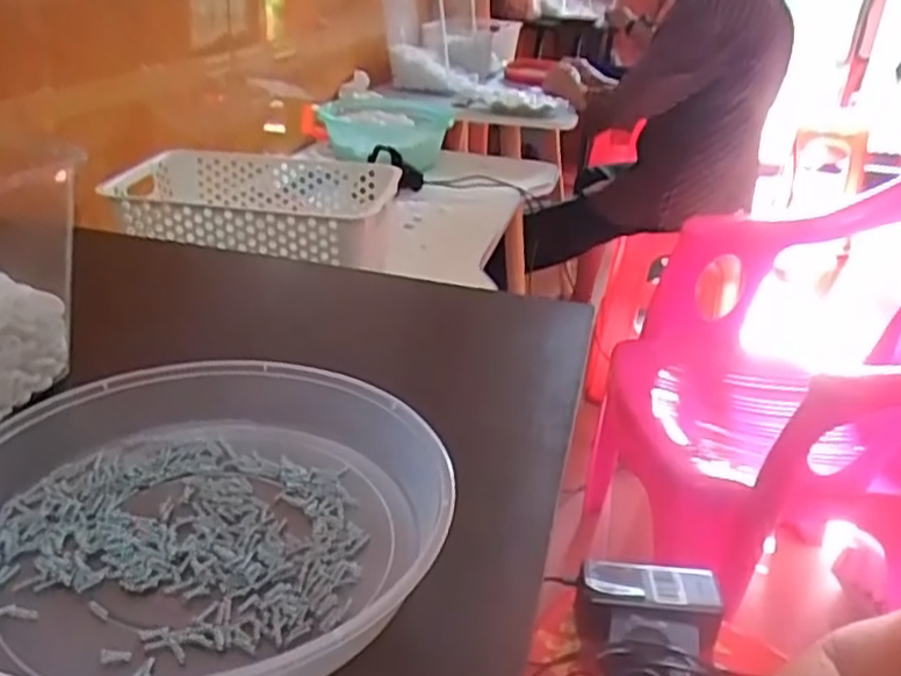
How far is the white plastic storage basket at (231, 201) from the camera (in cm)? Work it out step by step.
Opposite edges: (96, 187), (384, 218)
Real size ≈ 34.2 cm
Size in pixels = √((384 − 96)² + (218 − 187)²) = 290 px
Focal length ≈ 790 px
Depth = focal length × real size ÷ size in pixels = 790 × 34.2 ÷ 290 = 93.2 cm
